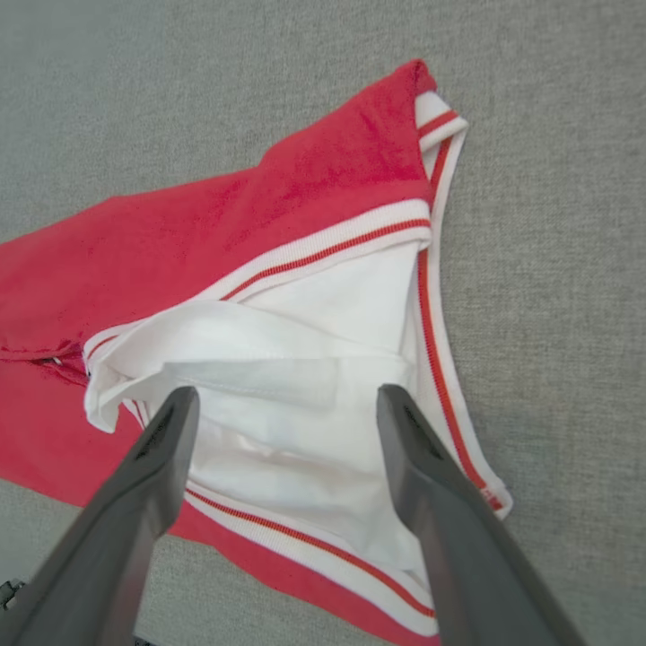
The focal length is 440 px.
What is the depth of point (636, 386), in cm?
13.4
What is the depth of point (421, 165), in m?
0.154
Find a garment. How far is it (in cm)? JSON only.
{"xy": [241, 283], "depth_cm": 17.3}
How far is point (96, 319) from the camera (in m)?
0.222
